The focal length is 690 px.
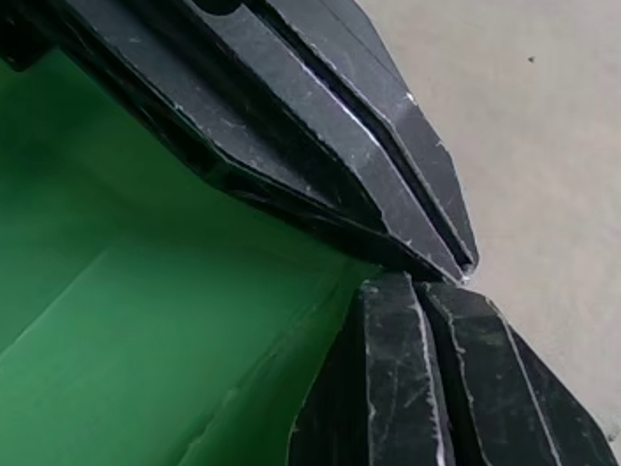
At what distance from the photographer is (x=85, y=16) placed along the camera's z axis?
89mm

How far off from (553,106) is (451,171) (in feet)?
0.118

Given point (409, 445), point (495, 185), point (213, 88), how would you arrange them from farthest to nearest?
1. point (495, 185)
2. point (213, 88)
3. point (409, 445)

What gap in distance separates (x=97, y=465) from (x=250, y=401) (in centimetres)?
2.1

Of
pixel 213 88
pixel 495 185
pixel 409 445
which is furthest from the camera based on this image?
pixel 495 185

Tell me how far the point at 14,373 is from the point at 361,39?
69mm

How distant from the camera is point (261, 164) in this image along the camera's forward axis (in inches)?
3.63

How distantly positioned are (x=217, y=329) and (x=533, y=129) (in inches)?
2.59

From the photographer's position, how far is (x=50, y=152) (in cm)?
11.8

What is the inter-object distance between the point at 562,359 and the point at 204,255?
2.21 inches

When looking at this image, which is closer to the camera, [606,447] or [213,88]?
[606,447]

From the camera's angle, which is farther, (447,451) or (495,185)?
(495,185)

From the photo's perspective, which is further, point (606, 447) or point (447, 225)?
point (447, 225)

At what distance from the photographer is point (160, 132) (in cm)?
9.6

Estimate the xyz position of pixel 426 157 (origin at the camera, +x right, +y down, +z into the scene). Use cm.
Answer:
(1.7, -1.1, 9.9)

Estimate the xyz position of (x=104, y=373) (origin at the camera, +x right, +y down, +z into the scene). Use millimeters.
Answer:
(-29, 20, 100)

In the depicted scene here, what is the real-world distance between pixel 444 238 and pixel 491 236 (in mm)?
14

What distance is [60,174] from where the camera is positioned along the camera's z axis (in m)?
0.116

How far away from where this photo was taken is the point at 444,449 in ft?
0.202

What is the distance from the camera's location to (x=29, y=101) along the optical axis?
0.402 feet

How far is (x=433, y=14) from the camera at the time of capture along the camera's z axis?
0.137 m

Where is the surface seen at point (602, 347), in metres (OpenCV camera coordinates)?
(0.043, 0.017, 0.098)

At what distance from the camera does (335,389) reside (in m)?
0.074
